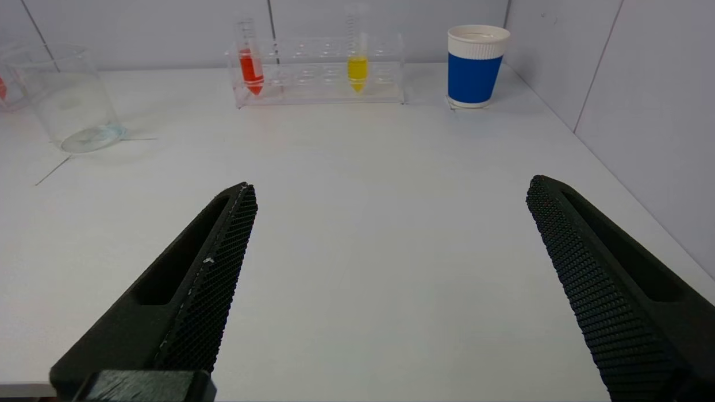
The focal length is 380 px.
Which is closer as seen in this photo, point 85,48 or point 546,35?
point 85,48

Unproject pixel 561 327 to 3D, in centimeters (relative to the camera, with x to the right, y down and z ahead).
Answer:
(13.2, 8.1, 23.6)

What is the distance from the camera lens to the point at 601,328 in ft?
0.28

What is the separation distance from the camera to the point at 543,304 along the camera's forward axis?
0.825 feet

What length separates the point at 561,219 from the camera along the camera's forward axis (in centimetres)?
10.3

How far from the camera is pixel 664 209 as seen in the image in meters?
0.31

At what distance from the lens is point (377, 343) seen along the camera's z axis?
232 mm

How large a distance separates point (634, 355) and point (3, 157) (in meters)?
0.60

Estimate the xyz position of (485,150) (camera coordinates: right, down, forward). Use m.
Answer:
(0.144, -0.057, 0.416)

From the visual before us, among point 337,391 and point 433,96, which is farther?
point 433,96

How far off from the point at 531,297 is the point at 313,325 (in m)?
0.15

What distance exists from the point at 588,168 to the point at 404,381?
30.3cm

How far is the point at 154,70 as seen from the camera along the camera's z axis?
67.7cm

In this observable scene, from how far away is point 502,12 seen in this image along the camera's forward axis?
632 mm

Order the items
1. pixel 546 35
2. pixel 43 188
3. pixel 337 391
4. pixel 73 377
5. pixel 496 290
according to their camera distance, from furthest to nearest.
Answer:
pixel 546 35, pixel 43 188, pixel 496 290, pixel 337 391, pixel 73 377

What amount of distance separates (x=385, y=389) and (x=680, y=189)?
28.1 cm

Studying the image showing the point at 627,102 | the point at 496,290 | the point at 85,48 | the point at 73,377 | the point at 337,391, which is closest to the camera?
the point at 73,377

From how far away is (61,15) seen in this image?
2.073 ft

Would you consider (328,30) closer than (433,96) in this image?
No

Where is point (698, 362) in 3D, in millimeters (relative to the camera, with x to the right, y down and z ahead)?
(58, 27, 62)

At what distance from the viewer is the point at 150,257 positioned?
0.30 m

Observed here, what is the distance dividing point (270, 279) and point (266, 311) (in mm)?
28

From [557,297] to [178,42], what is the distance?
0.69 meters
